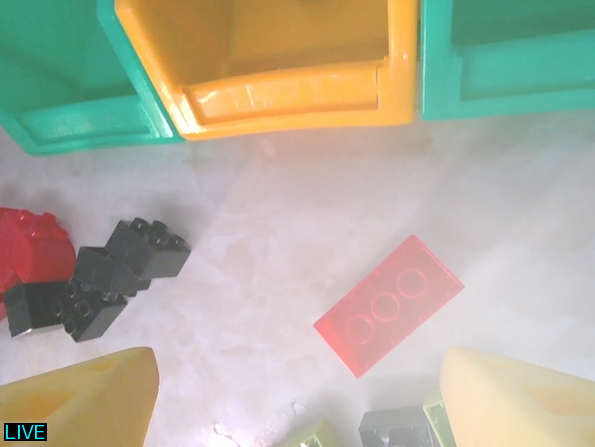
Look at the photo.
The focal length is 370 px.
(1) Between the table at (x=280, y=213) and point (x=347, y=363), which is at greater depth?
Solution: The table at (x=280, y=213), by depth.
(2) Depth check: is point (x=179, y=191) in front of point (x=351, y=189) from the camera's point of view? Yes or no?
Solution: no
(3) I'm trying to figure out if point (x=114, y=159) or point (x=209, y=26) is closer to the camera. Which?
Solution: Point (x=209, y=26) sits closer.
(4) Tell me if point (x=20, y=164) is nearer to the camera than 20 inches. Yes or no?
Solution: yes
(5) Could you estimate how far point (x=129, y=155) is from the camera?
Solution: Estimated at 9.8 inches.
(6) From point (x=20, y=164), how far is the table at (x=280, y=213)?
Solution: About 8.7 inches.
